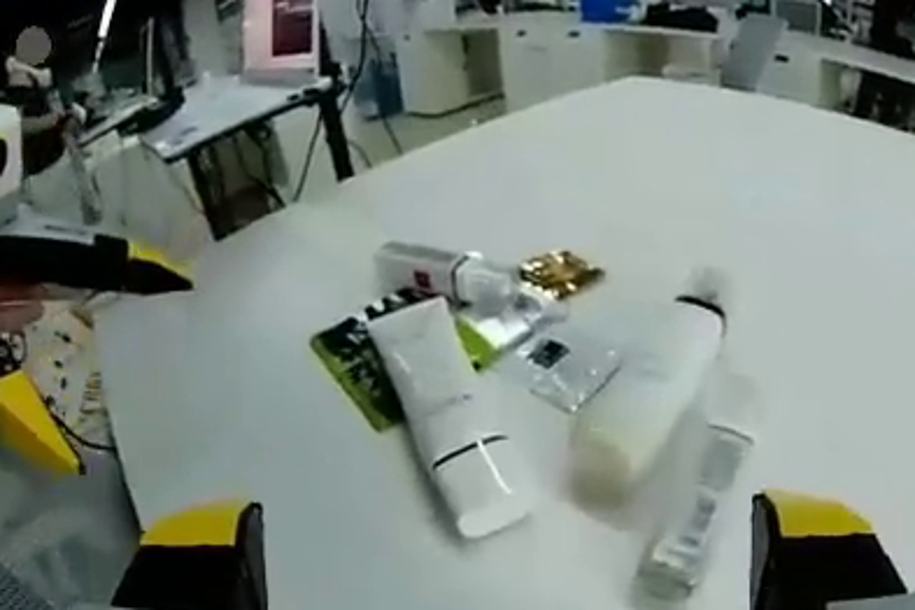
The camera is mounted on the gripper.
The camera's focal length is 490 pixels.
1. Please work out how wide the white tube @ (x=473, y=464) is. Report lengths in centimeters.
Roughly 4.3 centimeters.
